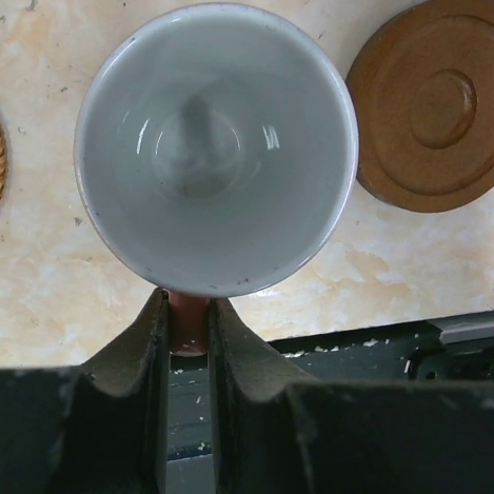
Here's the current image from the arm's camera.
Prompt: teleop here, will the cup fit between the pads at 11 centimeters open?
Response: yes

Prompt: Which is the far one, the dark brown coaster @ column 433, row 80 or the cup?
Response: dark brown coaster

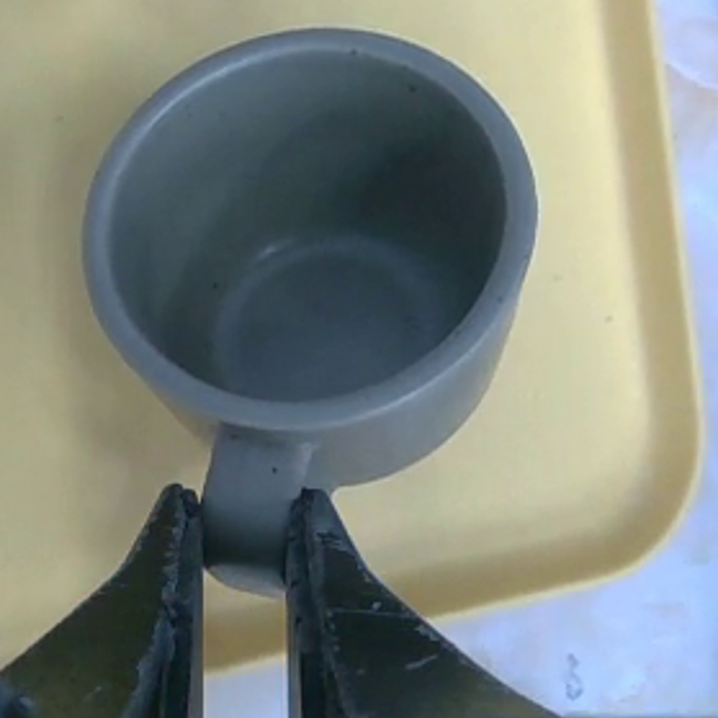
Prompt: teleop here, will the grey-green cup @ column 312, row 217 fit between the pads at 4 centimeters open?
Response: no

